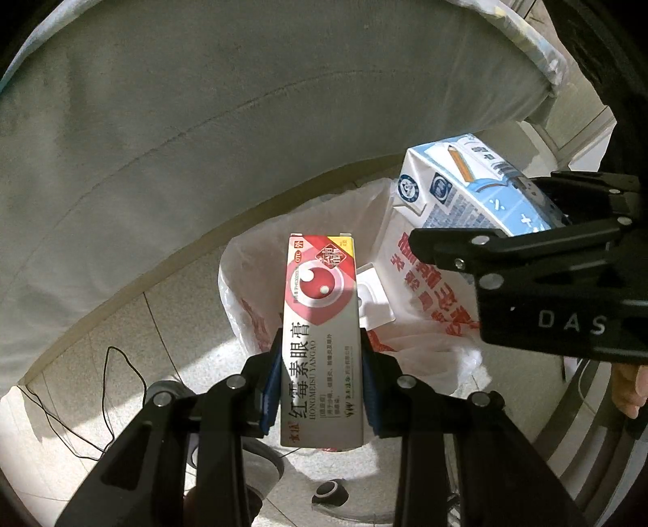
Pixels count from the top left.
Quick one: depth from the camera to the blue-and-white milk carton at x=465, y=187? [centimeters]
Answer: 8.3
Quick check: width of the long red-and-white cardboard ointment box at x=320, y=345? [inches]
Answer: 1.3
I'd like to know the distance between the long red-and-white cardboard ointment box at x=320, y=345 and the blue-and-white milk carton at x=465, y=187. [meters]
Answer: 0.088
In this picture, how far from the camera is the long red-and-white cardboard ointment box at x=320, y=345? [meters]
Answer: 0.099
